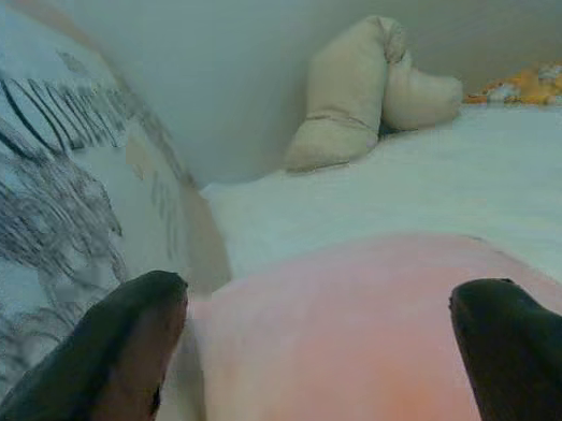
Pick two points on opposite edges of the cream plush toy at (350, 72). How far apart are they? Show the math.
Actual size ~ 25.0 cm
Edge pixels: (336, 38), (377, 134)
Size in pixels = sqrt((377 - 336)**2 + (134 - 38)**2) = 104 px
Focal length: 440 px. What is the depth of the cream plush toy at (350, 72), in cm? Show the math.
Distance from the camera = focal length * actual size / size in pixels = 440 * 25.0 / 104 = 105.8 cm
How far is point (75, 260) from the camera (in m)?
0.21
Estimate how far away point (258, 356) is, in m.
0.24
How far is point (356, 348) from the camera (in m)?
0.21
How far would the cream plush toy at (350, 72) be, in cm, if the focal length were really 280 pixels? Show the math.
Distance from the camera = focal length * actual size / size in pixels = 280 * 25.0 / 104 = 67.3 cm
